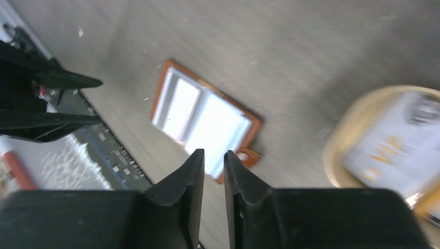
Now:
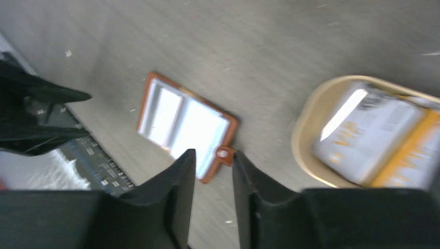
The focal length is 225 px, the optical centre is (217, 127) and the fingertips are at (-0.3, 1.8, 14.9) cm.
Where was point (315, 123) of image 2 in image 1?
[352, 133]
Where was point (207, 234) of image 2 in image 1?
[218, 232]
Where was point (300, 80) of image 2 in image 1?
[338, 82]
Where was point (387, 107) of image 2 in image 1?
out of view
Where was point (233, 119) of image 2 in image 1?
[255, 119]
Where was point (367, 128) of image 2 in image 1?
[416, 146]
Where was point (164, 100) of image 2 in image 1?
[180, 92]
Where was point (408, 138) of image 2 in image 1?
out of view
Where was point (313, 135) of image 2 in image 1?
[348, 147]
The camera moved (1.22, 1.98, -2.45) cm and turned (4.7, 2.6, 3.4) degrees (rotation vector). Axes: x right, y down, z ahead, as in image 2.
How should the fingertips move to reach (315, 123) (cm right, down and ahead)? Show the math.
In image 1: (352, 133)
Lens distortion: small
Without the rotation = (352, 133) rotated by (-4.7, -2.6, -3.4) degrees = (340, 144)
Shift in x = 340 - 315 = 25 px
Pixels from centre = 340 - 217 = 123 px
Depth = (focal length * move right - pixels from centre * move ahead) / shift = (225 * 1.22 - 123 * (-2.45)) / 25 = (274.5 - (-301.35)) / 25 = 575.85 / 25 = 23.0 cm
Right of the camera = (x - centre x) * depth / focal length = (315 - 217) * 23.0 / 225 = 10.0 cm
Down from the camera = (y - centre y) * depth / focal length = (123 - 127) * 23.0 / 225 = -0.4 cm
Offset = (right, down, depth) - fingertips = (10.0, -0.4, 23.0) - (-0.3, 1.8, 14.9) = (10.3, -2.2, 8.1) cm
Between the fingers? no
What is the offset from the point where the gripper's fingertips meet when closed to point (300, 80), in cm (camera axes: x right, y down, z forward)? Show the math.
In image 1: (338, 82)
Lens distortion: small
Without the rotation = (338, 82) rotated by (-4.7, -2.6, -3.4) degrees = (321, 95)
Shift in x = 321 - 300 = 21 px
Pixels from centre = 321 - 217 = 104 px
Depth = (focal length * move right - pixels from centre * move ahead) / shift = (225 * 1.22 - 104 * (-2.45)) / 21 = (274.5 - (-254.8)) / 21 = 529.3 / 21 = 25.2 cm
Right of the camera = (x - centre x) * depth / focal length = (300 - 217) * 25.2 / 225 = 9.3 cm
Down from the camera = (y - centre y) * depth / focal length = (80 - 127) * 25.2 / 225 = -5.3 cm
Offset = (right, down, depth) - fingertips = (9.3, -5.3, 25.2) - (-0.3, 1.8, 14.9) = (9.6, -7.1, 10.3) cm
Between the fingers? no
